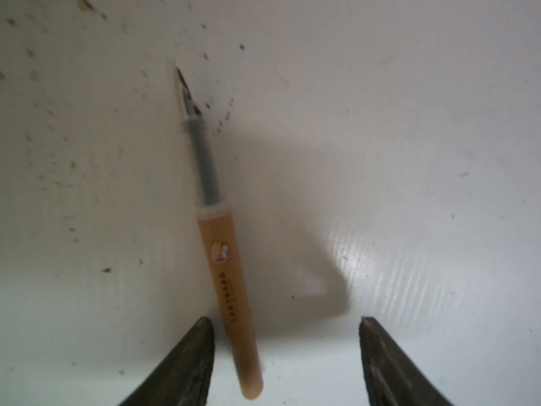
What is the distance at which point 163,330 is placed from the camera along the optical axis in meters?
0.100

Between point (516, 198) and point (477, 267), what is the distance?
0.034 metres

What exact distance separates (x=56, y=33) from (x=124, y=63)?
0.019m

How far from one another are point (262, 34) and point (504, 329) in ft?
0.583

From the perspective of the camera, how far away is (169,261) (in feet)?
0.304

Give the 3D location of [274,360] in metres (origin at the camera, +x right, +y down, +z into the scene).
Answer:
(0.002, 0.070, 0.108)

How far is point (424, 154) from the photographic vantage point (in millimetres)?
87

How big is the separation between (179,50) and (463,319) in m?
0.168

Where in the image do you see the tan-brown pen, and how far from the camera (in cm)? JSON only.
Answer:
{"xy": [225, 267], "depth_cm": 8.6}

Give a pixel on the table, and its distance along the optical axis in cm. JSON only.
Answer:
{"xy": [456, 176], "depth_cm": 9.0}

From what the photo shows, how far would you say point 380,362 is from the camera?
0.237 feet

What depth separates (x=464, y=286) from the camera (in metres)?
0.103

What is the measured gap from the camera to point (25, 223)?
0.279 ft

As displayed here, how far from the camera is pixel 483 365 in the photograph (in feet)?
0.384

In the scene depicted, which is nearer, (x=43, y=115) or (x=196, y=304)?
(x=43, y=115)

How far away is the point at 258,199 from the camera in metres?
0.089

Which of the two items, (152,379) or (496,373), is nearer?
(152,379)

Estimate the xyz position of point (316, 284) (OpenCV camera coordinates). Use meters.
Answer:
(0.021, 0.034, 0.100)

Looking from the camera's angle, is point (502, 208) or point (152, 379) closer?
point (152, 379)
